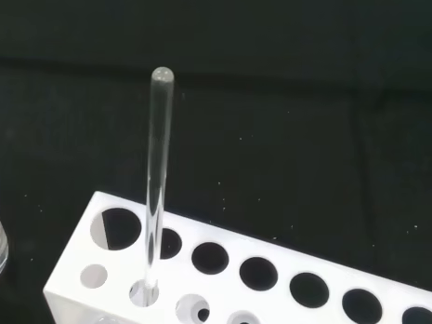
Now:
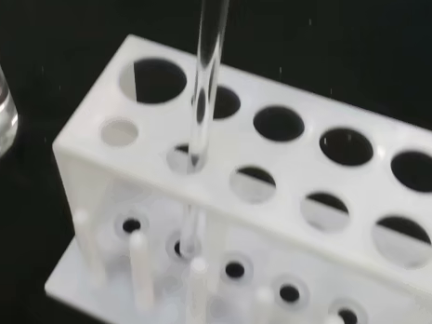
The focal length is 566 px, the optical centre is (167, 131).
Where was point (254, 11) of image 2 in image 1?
[196, 132]
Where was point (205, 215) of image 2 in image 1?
out of view
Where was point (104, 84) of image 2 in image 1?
[79, 234]
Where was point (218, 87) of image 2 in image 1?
[164, 232]
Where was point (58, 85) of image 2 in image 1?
[39, 210]
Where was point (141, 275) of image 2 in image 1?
out of view
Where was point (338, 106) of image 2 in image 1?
[252, 240]
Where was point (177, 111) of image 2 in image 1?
[135, 251]
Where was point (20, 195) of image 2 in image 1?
[15, 313]
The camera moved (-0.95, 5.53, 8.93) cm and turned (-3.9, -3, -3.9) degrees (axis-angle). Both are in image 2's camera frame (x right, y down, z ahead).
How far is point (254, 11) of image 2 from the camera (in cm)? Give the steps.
Match in image 1: (196, 132)
Lens distortion: small
With the camera's turn undone = (196, 132) rotated by (3.9, 3, 3.9) degrees = (227, 96)
Disparity in y = 96 − 11 = 85 px
Pixels from centre = 96 − 131 = -35 px
Depth = (focal length × move down − pixels from centre × move ahead) / disparity = (566 × 5.53 − (-35) × 8.93) / 85 = (3129.98 − (-312.55)) / 85 = 3442.53 / 85 = 40.5 cm
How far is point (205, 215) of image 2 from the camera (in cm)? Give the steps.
Match in image 1: out of view, so can't triangulate
Estimated depth ≈ 22.2 cm
